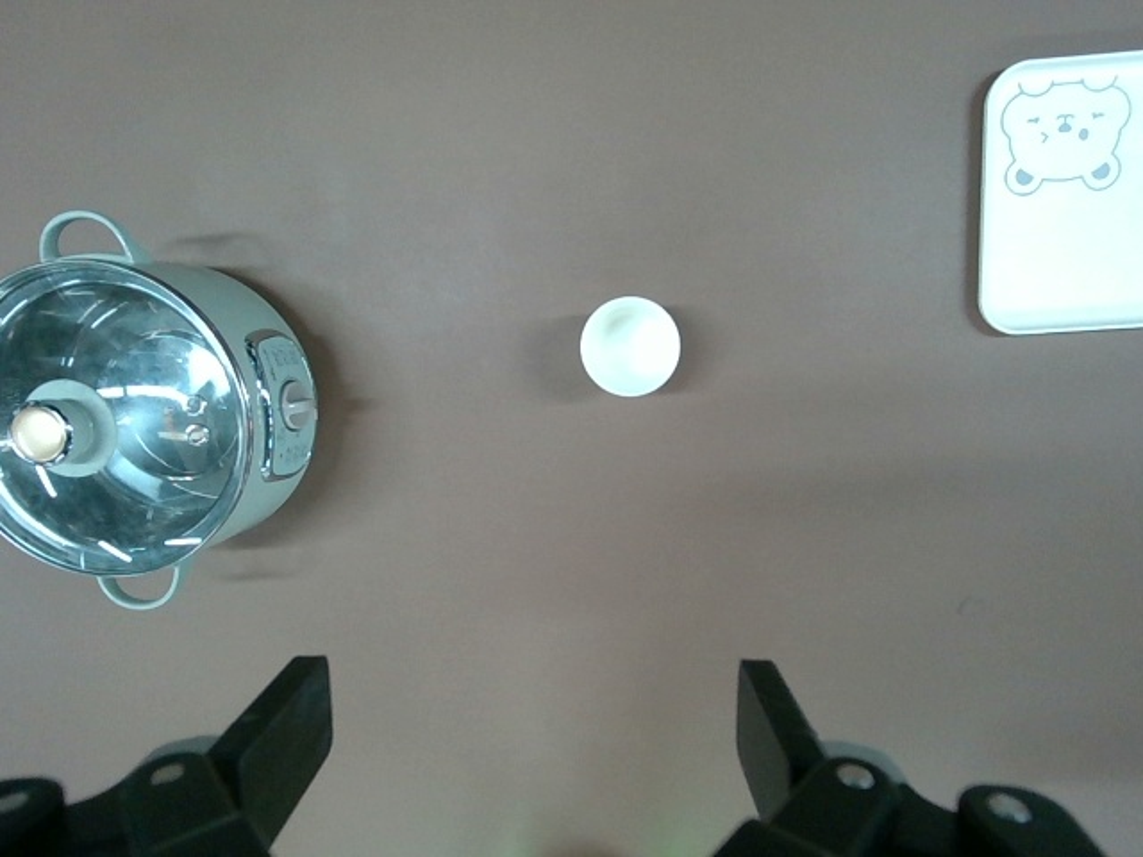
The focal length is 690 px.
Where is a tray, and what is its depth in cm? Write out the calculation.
Pixel: (1061, 170)
Edges: (1060, 58), (1060, 331)
Apparent span = 331 − 58 = 273 px
Actual span ≈ 22.1 cm
Distance = focal length × actual span ÷ apparent span = 690 × 22.1 ÷ 273 = 55.9 cm
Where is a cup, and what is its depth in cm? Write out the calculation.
Pixel: (629, 343)
Edges: (630, 297), (630, 397)
Apparent span = 397 − 297 = 100 px
Actual span ≈ 7.9 cm
Distance = focal length × actual span ÷ apparent span = 690 × 7.9 ÷ 100 = 54.5 cm
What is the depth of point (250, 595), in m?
0.68
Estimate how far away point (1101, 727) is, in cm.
65.6
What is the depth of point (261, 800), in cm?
12.0
